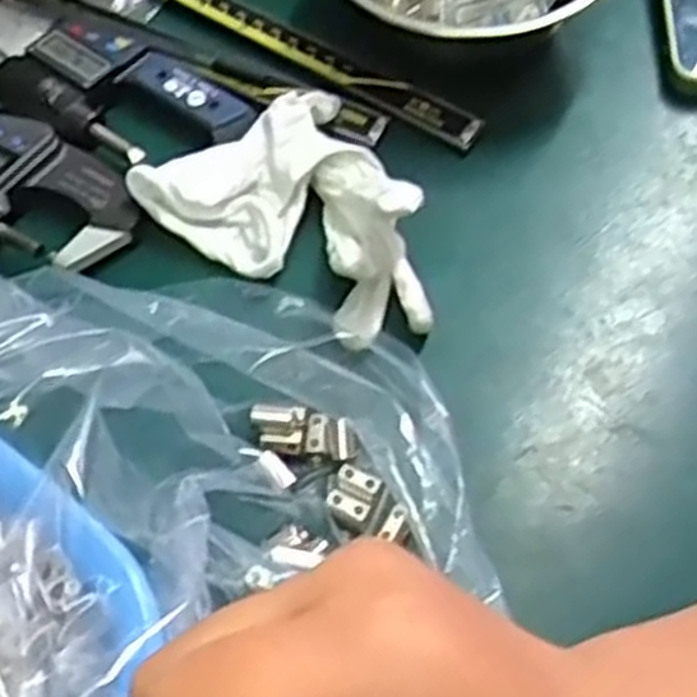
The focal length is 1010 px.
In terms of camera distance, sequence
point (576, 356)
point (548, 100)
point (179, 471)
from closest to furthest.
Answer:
point (179, 471), point (576, 356), point (548, 100)

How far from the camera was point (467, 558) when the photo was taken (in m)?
0.31

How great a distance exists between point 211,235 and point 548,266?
131 mm

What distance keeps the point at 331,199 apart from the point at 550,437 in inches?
4.94

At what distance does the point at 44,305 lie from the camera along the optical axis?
0.34 meters

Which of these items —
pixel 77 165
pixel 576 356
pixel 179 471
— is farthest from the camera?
pixel 77 165

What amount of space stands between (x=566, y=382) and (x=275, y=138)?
5.75 inches

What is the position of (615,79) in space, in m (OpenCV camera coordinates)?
(0.116, -0.116, 0.433)

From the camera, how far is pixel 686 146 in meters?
0.42

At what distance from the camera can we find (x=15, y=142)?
1.319 feet

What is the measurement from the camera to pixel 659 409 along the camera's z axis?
0.35 m

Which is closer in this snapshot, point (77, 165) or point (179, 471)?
point (179, 471)

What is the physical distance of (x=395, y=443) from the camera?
0.33m

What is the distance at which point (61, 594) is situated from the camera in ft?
0.84

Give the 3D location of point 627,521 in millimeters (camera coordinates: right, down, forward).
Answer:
(93, 58, 337)

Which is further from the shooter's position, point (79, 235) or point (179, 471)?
point (79, 235)

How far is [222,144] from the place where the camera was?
0.40 m

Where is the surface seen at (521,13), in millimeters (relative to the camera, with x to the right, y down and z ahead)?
(72, -140, 416)

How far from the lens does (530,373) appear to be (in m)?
0.37

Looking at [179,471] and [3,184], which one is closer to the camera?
[179,471]

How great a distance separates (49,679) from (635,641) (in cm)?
13.3

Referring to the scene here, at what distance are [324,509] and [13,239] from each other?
0.546 ft

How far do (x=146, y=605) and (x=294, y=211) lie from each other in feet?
0.59
